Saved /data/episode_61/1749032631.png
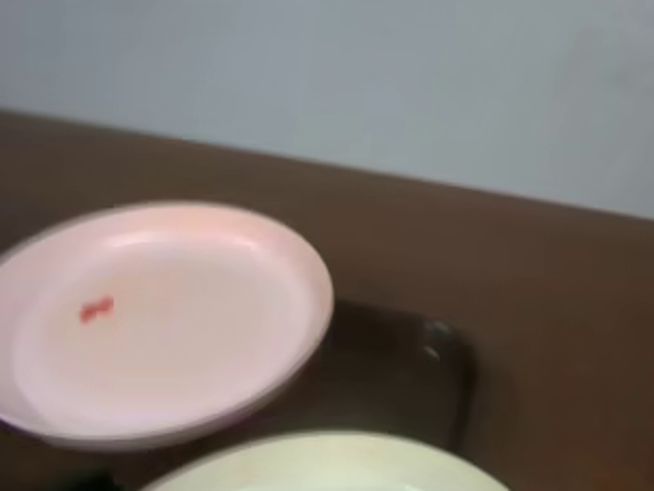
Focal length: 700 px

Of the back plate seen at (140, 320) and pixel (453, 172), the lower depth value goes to the back plate seen at (140, 320).
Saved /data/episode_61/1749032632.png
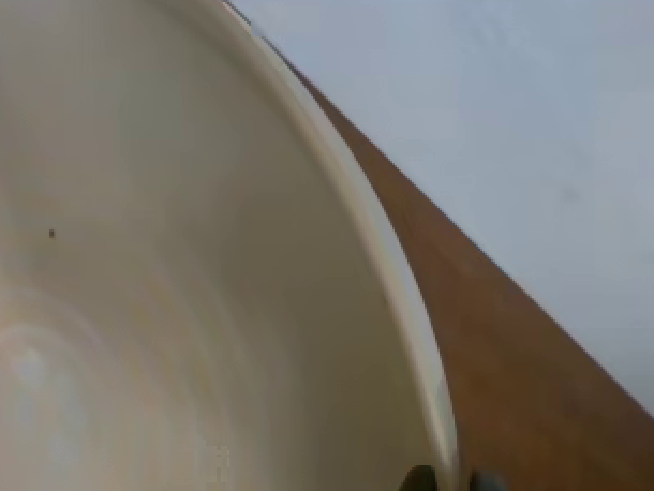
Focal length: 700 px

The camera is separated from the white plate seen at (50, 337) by 12.5 cm.
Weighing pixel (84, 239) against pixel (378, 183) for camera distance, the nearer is pixel (84, 239).
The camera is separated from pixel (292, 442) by 11.0 cm.
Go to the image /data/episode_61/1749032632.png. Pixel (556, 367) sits 61.3 cm from the camera.
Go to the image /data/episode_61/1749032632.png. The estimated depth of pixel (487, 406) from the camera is 53.0 cm.
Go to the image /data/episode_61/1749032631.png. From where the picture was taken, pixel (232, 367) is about 38.0 cm away.
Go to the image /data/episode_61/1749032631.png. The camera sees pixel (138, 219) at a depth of 46.5 cm.
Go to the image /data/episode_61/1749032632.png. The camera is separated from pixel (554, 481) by 55.8 cm.
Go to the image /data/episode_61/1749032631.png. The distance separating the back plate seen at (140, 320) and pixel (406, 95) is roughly 31.8 cm.
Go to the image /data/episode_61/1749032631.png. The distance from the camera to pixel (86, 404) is 36.0 cm.
